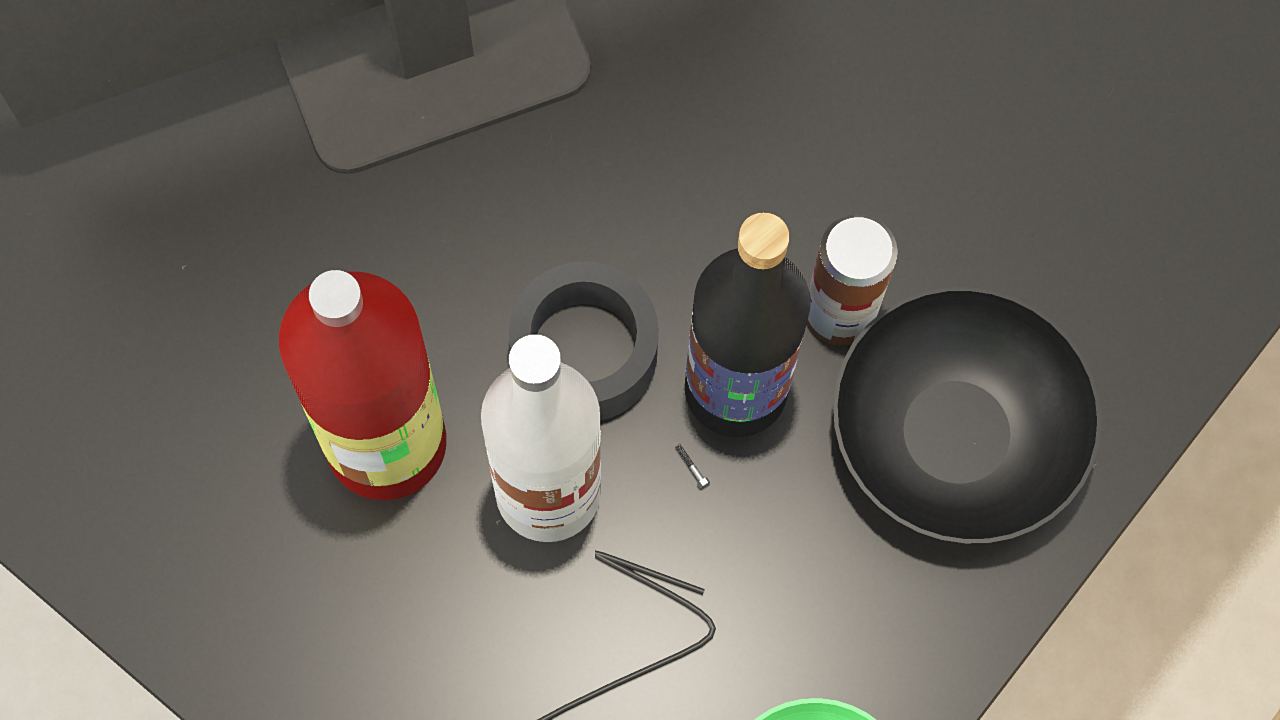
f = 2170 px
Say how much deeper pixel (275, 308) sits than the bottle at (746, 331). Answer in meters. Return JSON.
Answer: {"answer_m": 0.22}
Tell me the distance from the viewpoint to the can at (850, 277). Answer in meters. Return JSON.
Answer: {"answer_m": 1.47}
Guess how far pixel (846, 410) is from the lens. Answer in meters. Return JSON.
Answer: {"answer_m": 1.55}
